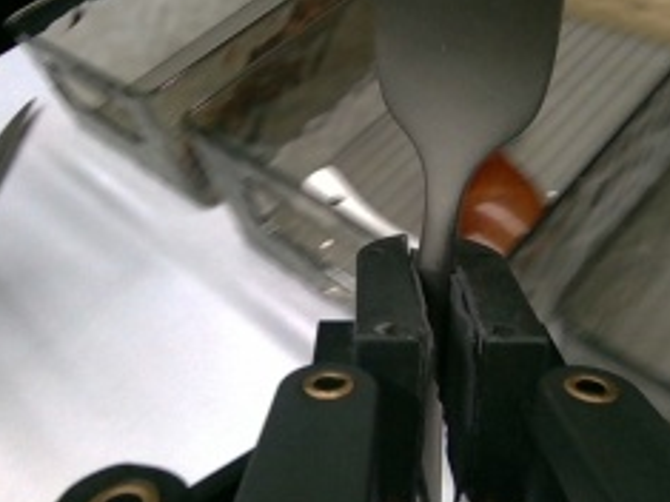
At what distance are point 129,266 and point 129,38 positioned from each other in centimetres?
18.2

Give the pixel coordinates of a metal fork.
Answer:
[469,44]

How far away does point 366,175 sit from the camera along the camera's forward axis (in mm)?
326

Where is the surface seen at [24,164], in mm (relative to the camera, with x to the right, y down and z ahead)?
(-199, -56, 404)

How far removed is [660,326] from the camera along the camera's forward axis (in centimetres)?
23.6

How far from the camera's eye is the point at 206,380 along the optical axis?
10.53 inches

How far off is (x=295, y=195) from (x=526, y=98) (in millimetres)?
139

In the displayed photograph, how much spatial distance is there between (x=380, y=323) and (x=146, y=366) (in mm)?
226

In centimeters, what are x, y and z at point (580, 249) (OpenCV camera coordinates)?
(9.2, -0.1, 22.9)

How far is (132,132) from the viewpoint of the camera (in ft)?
1.079

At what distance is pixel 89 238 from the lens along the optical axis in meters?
0.344

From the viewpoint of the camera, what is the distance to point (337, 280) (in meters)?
0.252

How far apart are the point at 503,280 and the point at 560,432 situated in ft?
0.090

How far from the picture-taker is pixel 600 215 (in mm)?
229

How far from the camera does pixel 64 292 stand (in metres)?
0.322

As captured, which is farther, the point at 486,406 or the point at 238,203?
the point at 238,203

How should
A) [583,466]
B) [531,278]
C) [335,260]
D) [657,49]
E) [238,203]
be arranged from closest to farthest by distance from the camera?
1. [583,466]
2. [531,278]
3. [335,260]
4. [238,203]
5. [657,49]

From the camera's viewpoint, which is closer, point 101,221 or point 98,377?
point 98,377
